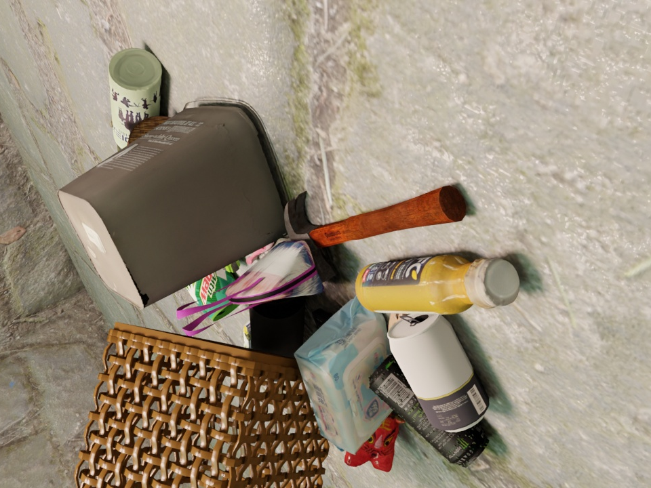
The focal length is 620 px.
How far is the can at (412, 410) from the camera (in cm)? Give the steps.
Opposite edges: (375, 370), (478, 456)
Real size: about 14.9 cm
Apparent size = sqrt((478 - 375)^2 + (456 - 370)^2) = 134 px
Distance = focal length * real size / apparent size = 620 * 14.9 / 134 = 68.9 cm
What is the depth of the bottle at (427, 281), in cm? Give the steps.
Opposite edges: (355, 284), (520, 284)
Real size: about 15.2 cm
Apparent size = 520 - 355 = 165 px
Distance = focal length * real size / apparent size = 620 * 15.2 / 165 = 57.1 cm
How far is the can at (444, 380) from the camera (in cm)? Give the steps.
Opposite edges: (405, 313), (467, 429)
Real size: about 13.3 cm
Apparent size = sqrt((467 - 405)^2 + (429 - 313)^2) = 132 px
Distance = focal length * real size / apparent size = 620 * 13.3 / 132 = 62.5 cm
